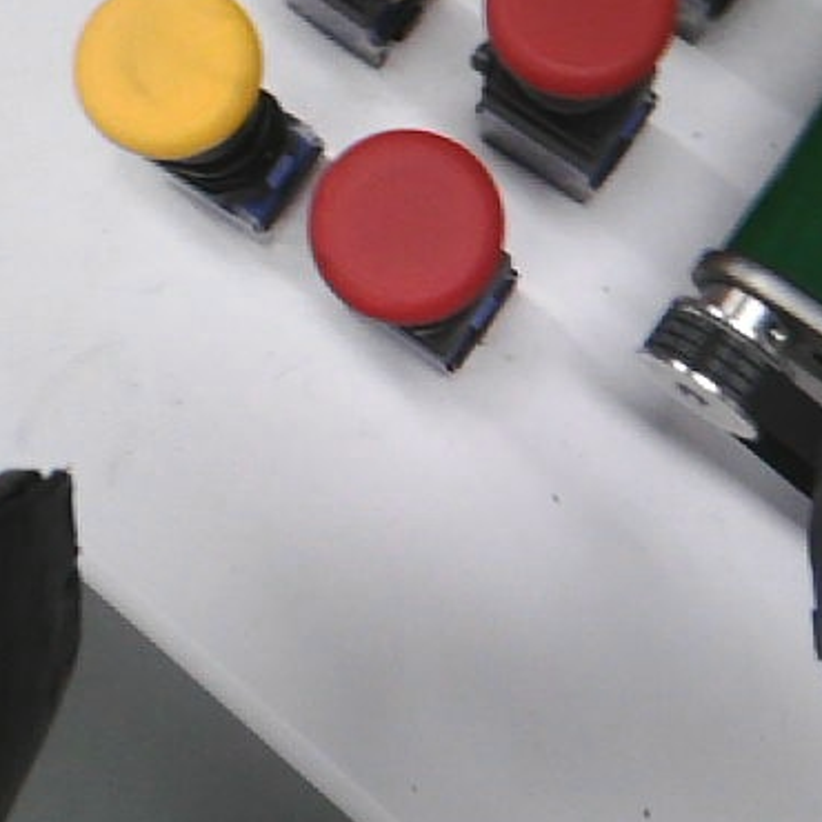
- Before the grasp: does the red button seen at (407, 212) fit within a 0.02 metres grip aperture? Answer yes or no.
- no
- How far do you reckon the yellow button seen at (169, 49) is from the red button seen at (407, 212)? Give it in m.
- about 0.059 metres
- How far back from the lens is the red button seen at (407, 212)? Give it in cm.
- about 20.8 centimetres
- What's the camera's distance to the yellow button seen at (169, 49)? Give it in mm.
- about 218 millimetres
